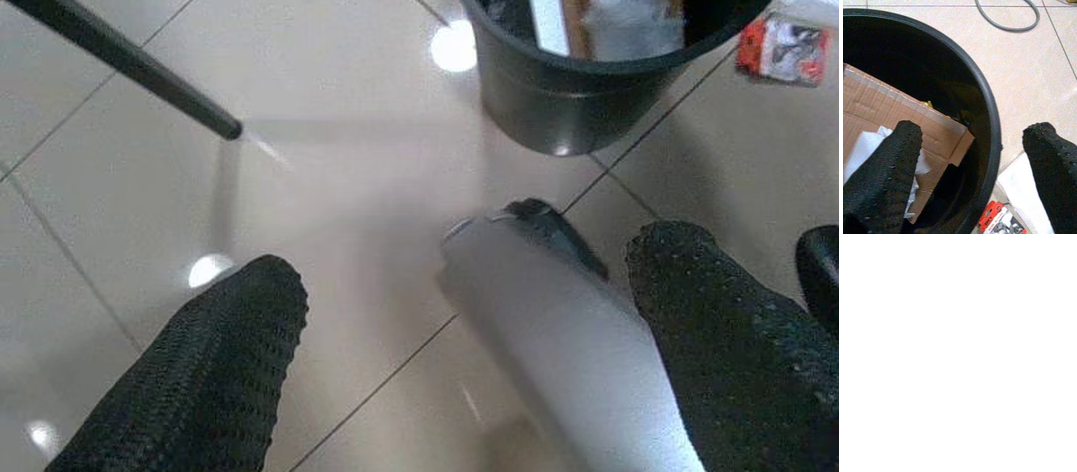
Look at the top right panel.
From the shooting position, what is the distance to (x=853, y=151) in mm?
235

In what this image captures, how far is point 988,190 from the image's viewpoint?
0.158m

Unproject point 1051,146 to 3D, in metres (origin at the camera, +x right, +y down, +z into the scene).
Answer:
(0.035, 0.011, 0.076)

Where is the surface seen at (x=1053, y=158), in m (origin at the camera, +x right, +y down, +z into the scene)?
(0.035, 0.016, 0.074)

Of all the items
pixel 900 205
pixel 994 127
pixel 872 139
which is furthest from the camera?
pixel 872 139

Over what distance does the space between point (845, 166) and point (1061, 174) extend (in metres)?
0.242

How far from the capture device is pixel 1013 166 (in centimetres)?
42.1

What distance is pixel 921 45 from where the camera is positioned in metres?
0.219

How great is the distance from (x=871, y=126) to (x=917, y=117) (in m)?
0.055

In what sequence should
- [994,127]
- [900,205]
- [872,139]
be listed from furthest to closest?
[872,139]
[994,127]
[900,205]

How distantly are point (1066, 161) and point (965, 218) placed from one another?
10.8 cm

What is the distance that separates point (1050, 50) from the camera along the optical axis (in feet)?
1.961

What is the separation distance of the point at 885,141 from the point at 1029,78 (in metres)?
0.533

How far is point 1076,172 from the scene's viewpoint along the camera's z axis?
6.4 cm

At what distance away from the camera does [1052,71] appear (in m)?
0.572

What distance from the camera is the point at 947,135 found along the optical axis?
25.1 centimetres

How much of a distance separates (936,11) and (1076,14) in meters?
0.476

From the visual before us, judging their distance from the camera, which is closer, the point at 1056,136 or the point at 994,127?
the point at 1056,136

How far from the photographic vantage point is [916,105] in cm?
24.5

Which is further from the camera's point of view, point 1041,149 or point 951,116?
point 951,116

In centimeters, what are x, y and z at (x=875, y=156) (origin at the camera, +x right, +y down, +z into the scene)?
(-3.0, 1.4, 7.0)

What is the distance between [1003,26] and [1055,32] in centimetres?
17.8

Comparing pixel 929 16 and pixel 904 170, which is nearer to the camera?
pixel 904 170
